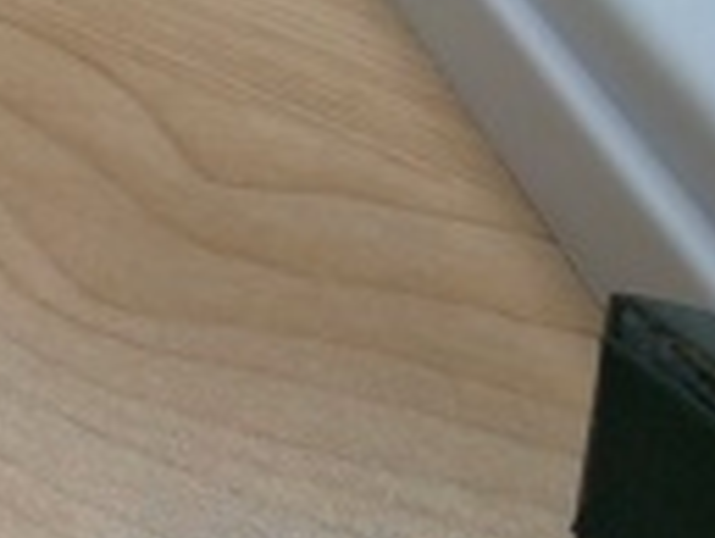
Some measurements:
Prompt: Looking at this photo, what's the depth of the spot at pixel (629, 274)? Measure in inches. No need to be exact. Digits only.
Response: 6

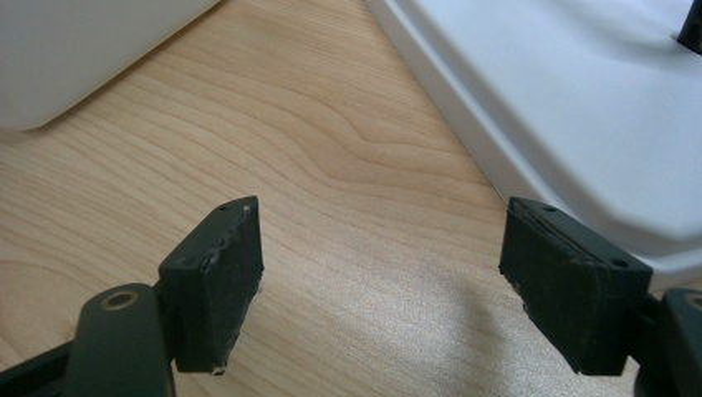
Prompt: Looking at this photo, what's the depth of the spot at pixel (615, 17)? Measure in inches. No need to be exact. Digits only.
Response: 6

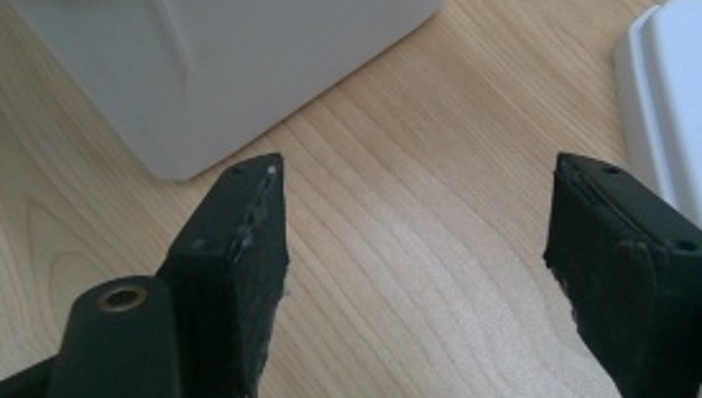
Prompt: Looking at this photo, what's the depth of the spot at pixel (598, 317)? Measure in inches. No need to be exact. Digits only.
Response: 3

